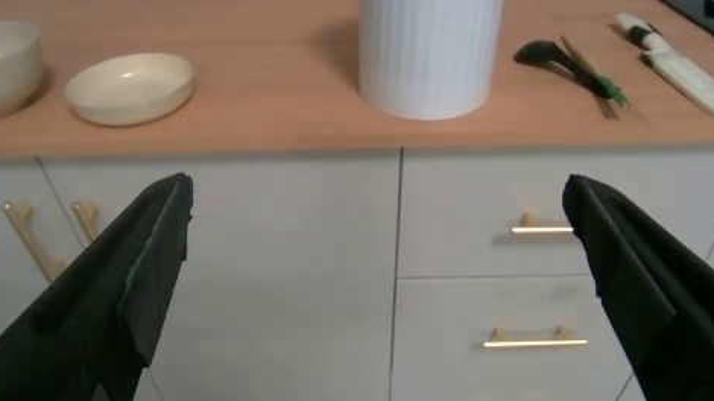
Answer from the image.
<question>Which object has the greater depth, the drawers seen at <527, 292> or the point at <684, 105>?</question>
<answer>the drawers seen at <527, 292></answer>
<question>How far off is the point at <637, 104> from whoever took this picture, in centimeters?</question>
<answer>about 48.7 cm</answer>
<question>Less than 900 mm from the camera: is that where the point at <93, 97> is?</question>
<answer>yes</answer>
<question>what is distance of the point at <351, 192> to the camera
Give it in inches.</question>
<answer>about 19.9 in</answer>
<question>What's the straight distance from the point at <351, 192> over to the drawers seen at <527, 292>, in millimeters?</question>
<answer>about 270 mm</answer>
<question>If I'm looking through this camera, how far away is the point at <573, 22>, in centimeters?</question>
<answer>about 64.9 cm</answer>
